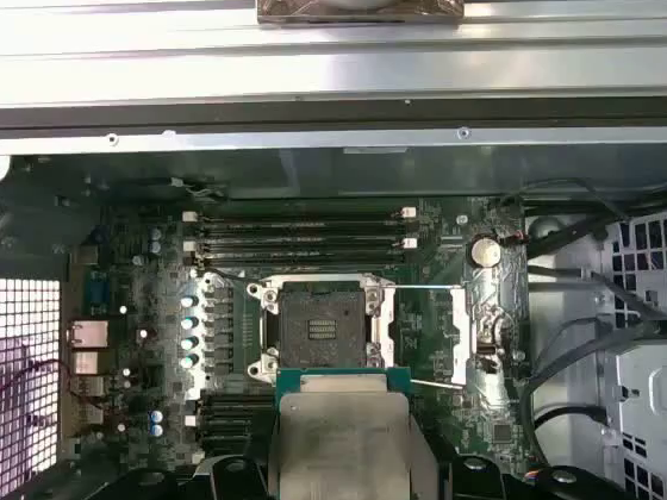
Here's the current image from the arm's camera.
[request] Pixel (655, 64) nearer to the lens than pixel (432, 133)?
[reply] No.
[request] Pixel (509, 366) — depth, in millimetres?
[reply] Approximately 326 mm.
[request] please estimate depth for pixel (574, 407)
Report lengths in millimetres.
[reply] Approximately 329 mm.
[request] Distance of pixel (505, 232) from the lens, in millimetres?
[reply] Approximately 333 mm.
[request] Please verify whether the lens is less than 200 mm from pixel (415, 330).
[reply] No.
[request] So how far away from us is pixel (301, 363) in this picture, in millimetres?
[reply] Approximately 319 mm.
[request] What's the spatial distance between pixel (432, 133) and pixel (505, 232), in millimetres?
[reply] Approximately 172 mm.
